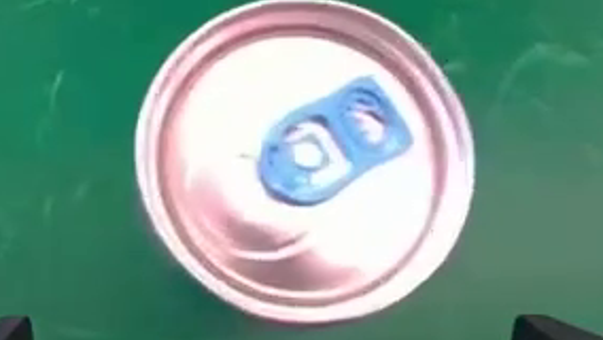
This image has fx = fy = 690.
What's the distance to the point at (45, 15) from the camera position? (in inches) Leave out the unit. 9.7
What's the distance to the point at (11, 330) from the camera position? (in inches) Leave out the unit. 3.7
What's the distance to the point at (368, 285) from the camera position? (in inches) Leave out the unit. 4.3
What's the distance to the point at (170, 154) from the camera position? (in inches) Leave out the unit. 4.3
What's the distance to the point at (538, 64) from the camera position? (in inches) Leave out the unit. 10.8
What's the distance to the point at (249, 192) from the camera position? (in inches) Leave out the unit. 4.3
